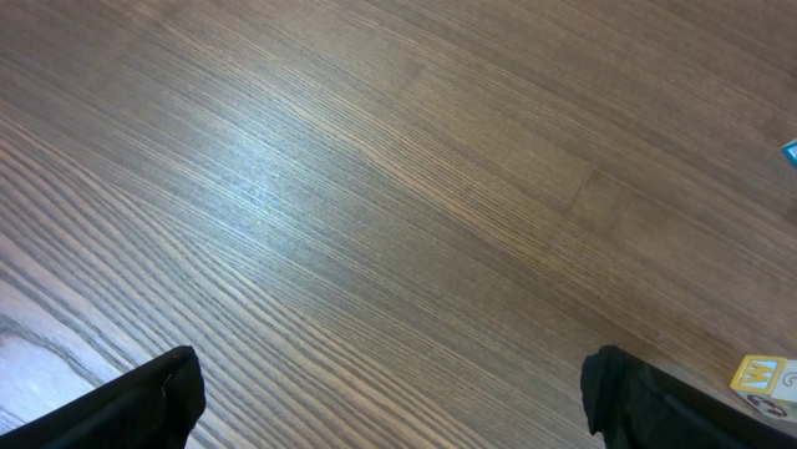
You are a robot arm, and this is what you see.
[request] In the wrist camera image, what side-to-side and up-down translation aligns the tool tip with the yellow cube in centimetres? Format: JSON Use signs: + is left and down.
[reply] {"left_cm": -25.0, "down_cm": 14.3}
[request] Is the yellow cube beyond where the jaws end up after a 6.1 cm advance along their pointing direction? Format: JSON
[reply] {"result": true}
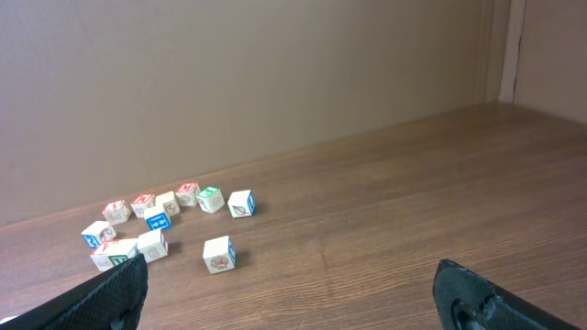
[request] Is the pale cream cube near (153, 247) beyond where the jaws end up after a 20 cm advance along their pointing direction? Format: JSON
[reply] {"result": true}
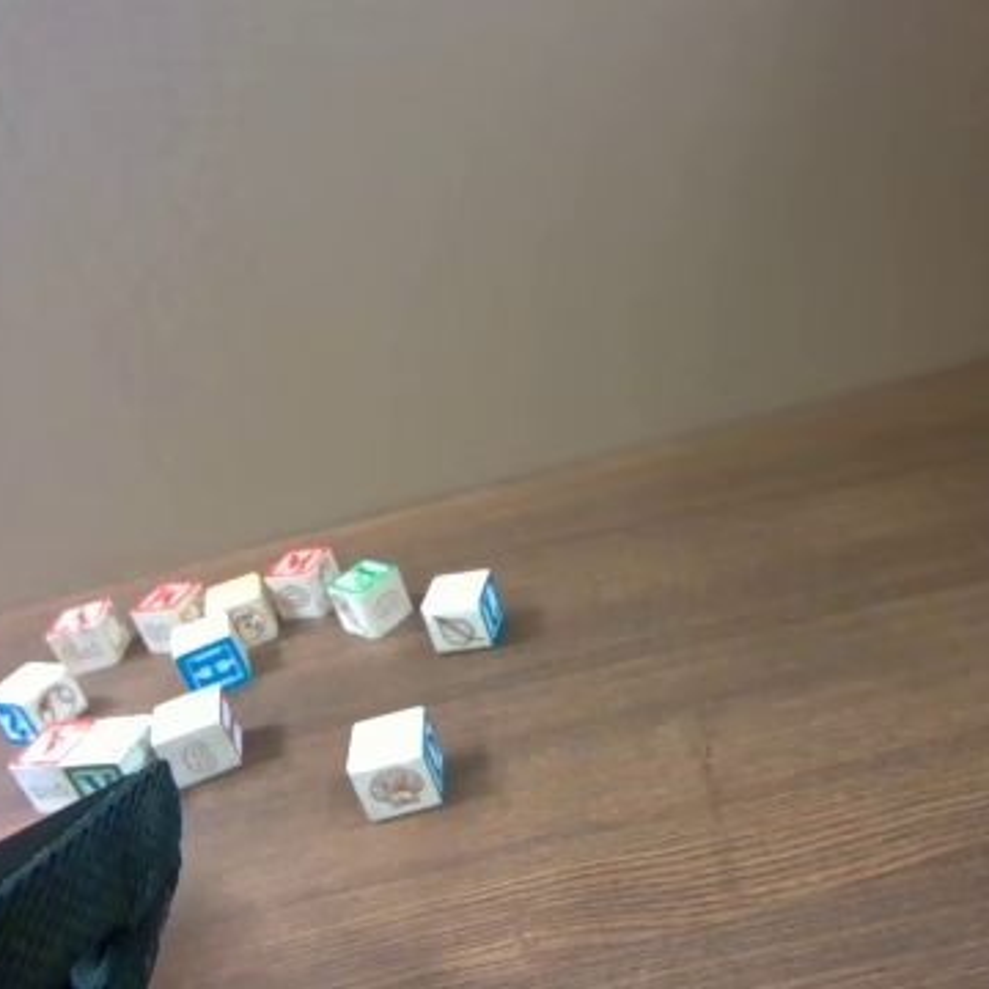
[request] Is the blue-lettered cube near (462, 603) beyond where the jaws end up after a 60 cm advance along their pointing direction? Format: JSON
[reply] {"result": false}
